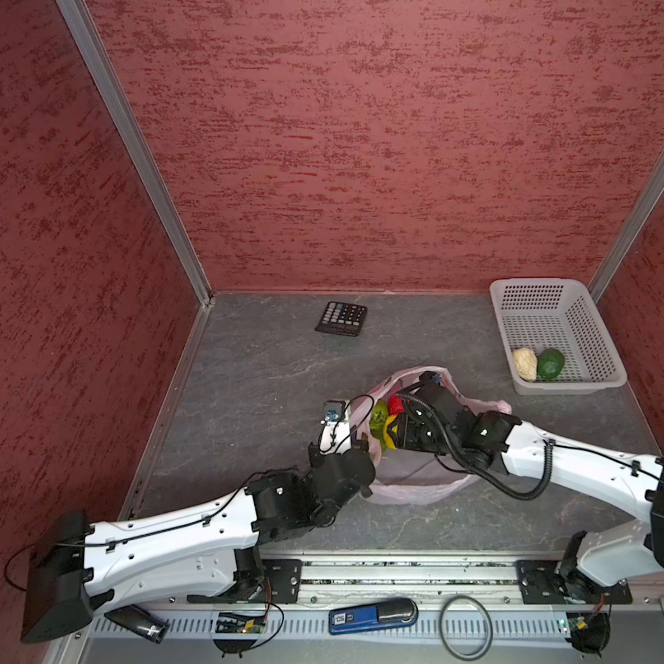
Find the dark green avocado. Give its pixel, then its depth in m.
(551, 363), 1.001 m
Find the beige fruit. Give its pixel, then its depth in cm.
(525, 361), 101.2 cm
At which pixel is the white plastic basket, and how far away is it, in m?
(561, 314), 1.181 m
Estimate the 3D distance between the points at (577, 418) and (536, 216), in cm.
52.5
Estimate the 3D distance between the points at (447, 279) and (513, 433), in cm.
72.8
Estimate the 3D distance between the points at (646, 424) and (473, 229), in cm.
66.7
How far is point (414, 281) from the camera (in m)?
1.240
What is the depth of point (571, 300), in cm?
114.0
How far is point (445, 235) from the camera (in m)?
1.104
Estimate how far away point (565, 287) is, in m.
1.150
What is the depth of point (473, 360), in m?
1.097
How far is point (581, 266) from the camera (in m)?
1.201
